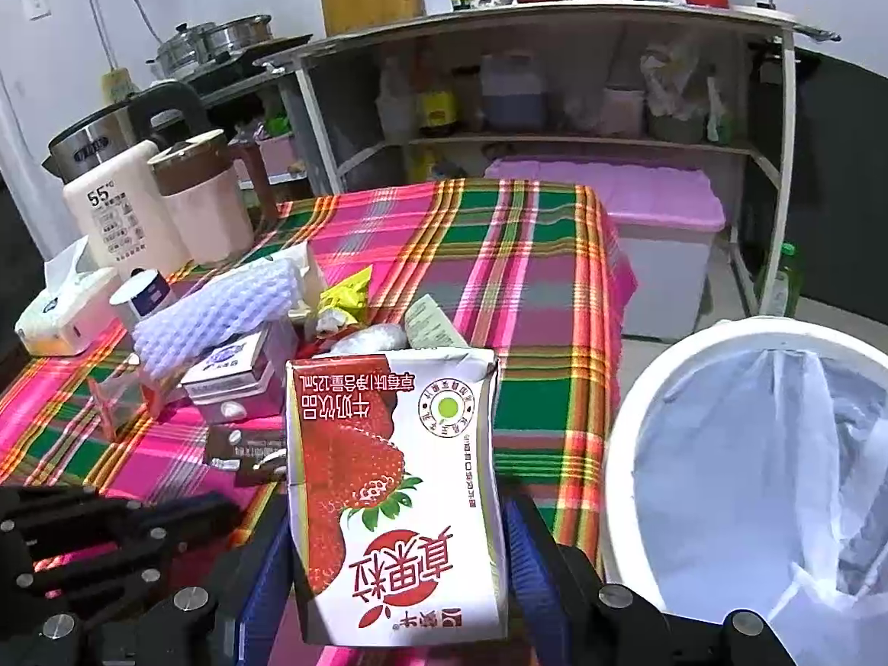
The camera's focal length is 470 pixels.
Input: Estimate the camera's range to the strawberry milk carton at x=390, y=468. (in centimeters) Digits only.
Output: 10.6
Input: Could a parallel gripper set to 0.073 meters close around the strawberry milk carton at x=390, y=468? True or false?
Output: True
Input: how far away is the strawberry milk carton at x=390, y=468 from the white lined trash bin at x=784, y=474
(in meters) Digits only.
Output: 0.298
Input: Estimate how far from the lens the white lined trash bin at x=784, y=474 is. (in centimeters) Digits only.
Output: 23.6
